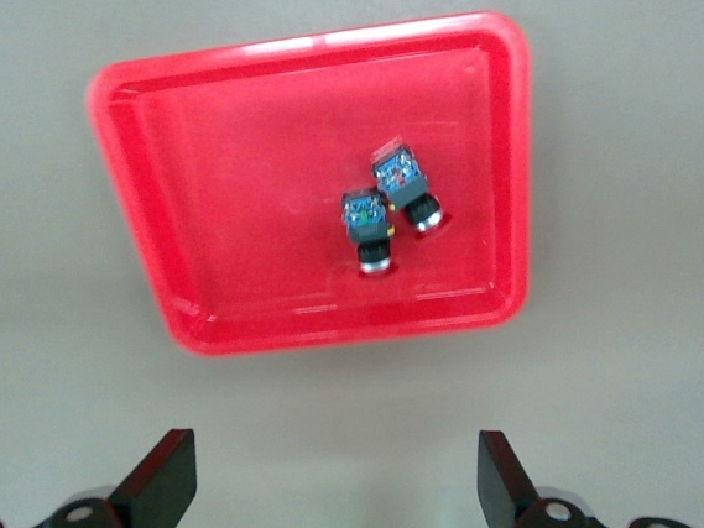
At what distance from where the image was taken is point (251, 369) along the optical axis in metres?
0.506

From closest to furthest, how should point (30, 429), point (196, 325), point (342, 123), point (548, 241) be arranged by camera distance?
point (342, 123)
point (548, 241)
point (196, 325)
point (30, 429)

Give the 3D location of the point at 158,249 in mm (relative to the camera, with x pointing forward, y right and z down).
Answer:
(422, -168, -13)

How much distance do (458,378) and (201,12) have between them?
41.1cm

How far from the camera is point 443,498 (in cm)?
58.1

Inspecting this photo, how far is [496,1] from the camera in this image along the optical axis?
35.5cm

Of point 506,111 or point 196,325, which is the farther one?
point 196,325

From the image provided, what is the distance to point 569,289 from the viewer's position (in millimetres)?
456

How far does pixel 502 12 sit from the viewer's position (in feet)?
1.174

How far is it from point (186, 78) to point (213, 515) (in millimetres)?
514

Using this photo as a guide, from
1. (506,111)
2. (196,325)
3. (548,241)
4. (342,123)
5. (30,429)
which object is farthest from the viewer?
(30,429)

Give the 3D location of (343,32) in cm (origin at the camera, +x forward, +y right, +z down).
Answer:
(34.6, -0.6, -16.8)

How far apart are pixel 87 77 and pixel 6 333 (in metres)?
0.280

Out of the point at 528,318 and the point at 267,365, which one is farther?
the point at 267,365

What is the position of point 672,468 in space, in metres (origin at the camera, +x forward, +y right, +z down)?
(0.552, 0.380, 0.242)

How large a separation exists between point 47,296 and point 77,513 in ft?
1.444

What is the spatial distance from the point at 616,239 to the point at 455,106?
0.197m

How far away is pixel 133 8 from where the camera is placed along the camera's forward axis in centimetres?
36.5

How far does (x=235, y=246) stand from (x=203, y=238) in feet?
0.098

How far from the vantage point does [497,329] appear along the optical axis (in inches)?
18.82

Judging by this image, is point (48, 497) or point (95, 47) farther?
point (48, 497)

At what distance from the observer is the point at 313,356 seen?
1.633 ft

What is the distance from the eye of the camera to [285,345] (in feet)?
1.498
